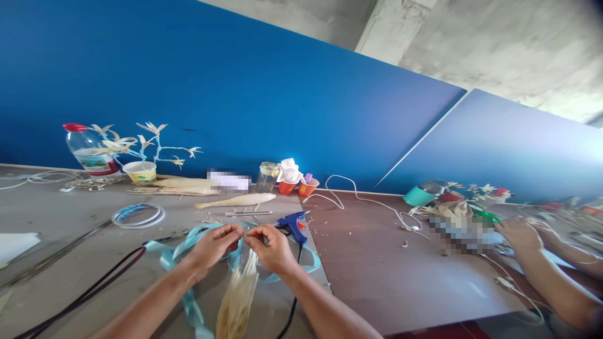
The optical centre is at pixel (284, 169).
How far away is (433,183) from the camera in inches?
26.01

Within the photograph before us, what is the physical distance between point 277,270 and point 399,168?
2.209 ft

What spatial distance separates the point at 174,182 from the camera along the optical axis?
492 mm

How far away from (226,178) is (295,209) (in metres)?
0.293

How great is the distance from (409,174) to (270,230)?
70.3 centimetres

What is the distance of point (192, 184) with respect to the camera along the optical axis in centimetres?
52.0

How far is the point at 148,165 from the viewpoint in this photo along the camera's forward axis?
0.456 meters

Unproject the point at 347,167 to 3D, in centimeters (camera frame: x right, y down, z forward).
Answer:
(26.4, -1.0, 63.0)

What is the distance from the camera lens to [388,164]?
2.063ft

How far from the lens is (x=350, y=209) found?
58.6 centimetres

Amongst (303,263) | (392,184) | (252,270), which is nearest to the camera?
(252,270)

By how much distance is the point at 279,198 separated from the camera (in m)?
0.565

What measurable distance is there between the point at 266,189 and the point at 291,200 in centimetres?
10.8

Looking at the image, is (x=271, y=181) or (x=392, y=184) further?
(x=392, y=184)

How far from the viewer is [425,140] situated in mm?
567

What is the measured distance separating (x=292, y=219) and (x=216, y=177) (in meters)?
0.342

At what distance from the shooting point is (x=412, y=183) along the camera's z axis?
27.63 inches

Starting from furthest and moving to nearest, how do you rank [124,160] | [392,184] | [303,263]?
[392,184], [124,160], [303,263]

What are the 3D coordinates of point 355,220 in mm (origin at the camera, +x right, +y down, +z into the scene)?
(252, 239, 536)

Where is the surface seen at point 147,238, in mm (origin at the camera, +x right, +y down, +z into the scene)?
(-313, 208, 342)

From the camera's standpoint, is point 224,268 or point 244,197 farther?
point 244,197

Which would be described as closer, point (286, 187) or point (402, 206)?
point (286, 187)

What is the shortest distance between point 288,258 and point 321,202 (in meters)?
0.352
